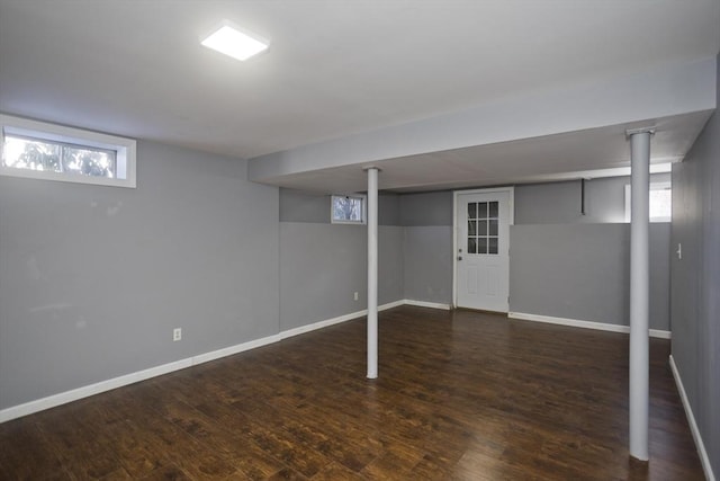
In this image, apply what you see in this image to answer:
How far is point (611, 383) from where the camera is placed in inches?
134

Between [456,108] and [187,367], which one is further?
[187,367]

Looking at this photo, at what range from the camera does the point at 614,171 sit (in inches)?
183

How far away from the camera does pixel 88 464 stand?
227 cm

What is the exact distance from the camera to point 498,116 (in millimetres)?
2633

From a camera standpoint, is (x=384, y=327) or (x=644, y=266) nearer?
(x=644, y=266)

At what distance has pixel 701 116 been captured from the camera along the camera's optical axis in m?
2.10

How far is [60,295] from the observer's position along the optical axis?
3.02 meters

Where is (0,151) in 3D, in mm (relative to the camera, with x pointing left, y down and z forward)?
(2652, -656, 2740)

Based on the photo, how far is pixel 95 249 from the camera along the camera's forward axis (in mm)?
3225

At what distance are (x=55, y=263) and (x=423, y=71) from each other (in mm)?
3167

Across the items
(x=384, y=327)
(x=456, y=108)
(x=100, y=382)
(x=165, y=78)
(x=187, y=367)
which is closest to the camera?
(x=165, y=78)

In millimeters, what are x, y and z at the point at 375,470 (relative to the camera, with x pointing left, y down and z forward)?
(-89, 1348, 2182)

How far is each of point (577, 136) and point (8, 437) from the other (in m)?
4.39

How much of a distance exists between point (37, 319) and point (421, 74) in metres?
3.37

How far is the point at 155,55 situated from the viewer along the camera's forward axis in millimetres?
1910

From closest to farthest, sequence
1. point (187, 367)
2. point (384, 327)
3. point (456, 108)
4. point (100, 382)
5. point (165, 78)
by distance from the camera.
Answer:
1. point (165, 78)
2. point (456, 108)
3. point (100, 382)
4. point (187, 367)
5. point (384, 327)

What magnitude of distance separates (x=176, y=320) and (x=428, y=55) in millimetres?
3417

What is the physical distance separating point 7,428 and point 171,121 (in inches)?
99.7

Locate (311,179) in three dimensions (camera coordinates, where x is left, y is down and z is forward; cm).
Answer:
(58, -72, 438)

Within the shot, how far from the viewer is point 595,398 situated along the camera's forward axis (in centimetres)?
310

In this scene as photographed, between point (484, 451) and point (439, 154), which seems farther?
point (439, 154)

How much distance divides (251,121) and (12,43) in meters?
1.45
